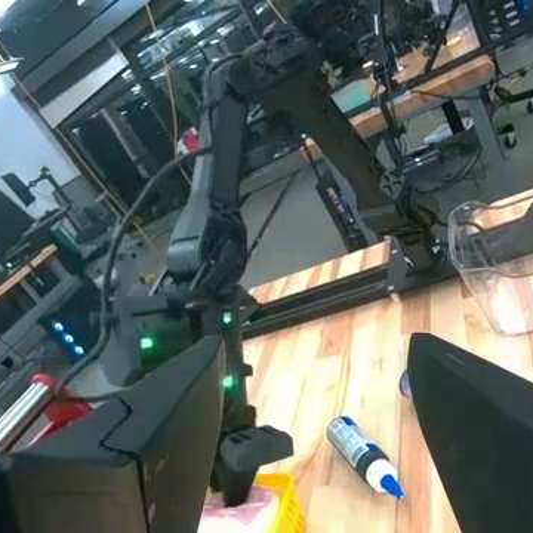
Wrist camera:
Operator: From the fingertips, how would one move along the gripper's axes to arrive at the yellow basket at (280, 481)?
[a] 9 mm left; 304 mm down; 280 mm forward
[b] 9 mm left; 304 mm up; 280 mm forward
Robot: [a]
